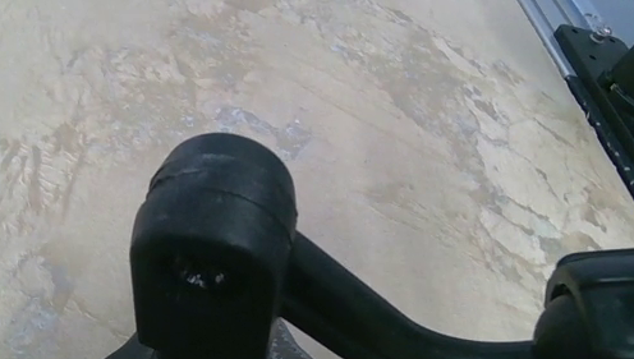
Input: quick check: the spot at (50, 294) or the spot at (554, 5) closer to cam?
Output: the spot at (50, 294)
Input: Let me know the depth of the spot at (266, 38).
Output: 38.3 centimetres
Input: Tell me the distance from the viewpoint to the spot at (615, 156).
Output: 42.9 centimetres
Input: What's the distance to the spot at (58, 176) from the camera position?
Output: 24.5 centimetres
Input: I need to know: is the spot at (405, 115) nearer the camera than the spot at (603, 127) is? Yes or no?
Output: yes
